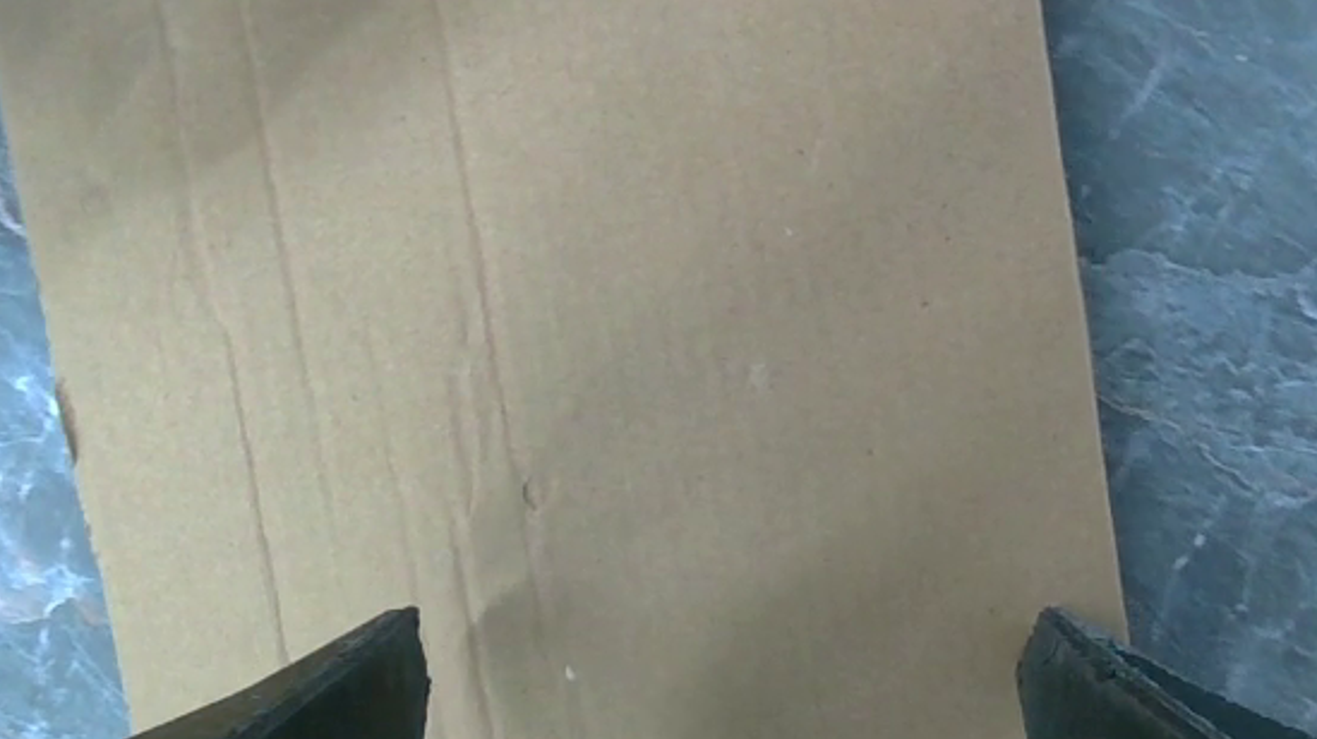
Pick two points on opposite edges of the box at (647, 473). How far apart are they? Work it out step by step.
Actual size ~ 16.6 cm
Edge pixels: (79, 483), (1101, 466)
Apparent size = sqrt((1101 - 79)**2 + (483 - 466)**2) = 1022 px
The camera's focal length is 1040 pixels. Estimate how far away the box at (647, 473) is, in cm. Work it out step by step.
Depth = focal length * actual size / apparent size = 1040 * 16.6 / 1022 = 16.9 cm
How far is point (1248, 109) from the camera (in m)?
0.168
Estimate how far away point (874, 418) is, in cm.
15.3
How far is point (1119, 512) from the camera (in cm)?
17.8
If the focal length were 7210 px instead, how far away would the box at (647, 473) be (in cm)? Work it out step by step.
Depth = focal length * actual size / apparent size = 7210 * 16.6 / 1022 = 117.1 cm
